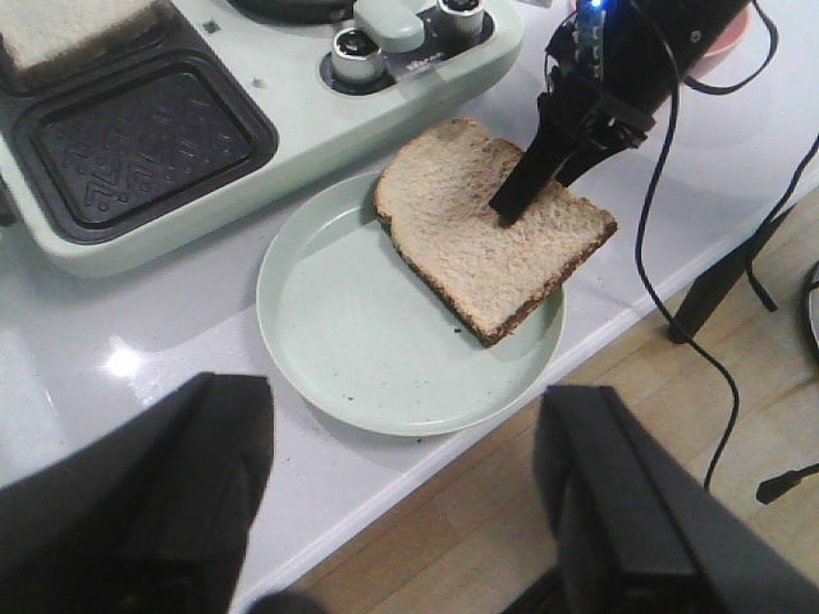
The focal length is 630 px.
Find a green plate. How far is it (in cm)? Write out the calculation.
Location: (356, 331)
Edges: (271, 243), (517, 398)
Apparent size = √((517 - 271)² + (398 - 243)²) = 291 px
Actual size ≈ 17.5 cm
Depth = focal length · actual size / apparent size = 630 · 17.5 / 291 = 37.9 cm
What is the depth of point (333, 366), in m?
0.367
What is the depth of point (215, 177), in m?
0.369
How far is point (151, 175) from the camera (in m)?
0.371
